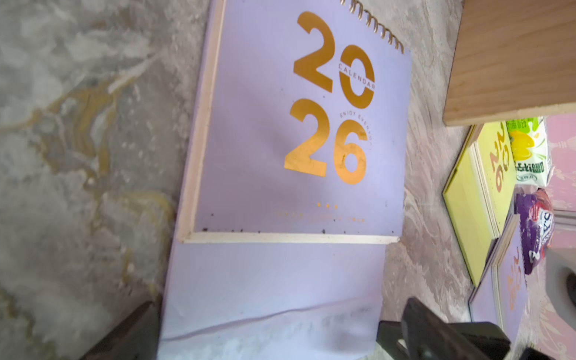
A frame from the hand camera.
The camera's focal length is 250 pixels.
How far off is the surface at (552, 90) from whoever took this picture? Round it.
approximately 21 centimeters
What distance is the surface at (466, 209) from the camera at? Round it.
approximately 29 centimeters
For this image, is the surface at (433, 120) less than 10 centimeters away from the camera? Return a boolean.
false
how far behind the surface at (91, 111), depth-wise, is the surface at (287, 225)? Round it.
approximately 4 centimeters
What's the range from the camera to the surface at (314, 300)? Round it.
approximately 15 centimeters
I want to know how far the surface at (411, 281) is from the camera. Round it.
approximately 23 centimeters
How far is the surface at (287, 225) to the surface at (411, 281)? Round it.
approximately 16 centimeters
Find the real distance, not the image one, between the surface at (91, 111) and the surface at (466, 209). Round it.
approximately 35 centimeters
